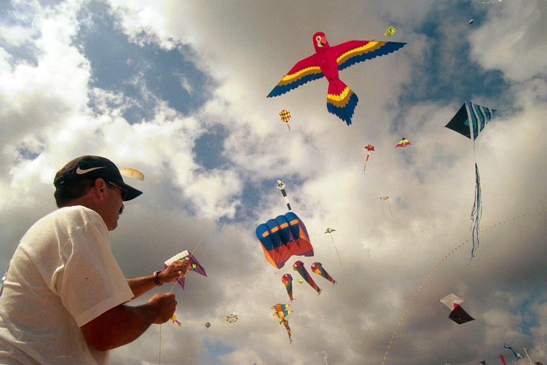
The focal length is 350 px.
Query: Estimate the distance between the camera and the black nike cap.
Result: 1249 millimeters
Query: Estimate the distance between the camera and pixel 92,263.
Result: 1033 millimeters
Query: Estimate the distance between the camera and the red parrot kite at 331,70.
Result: 4418 millimeters
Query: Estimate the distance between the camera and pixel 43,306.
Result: 1026 millimeters
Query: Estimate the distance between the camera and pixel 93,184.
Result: 1249 millimeters
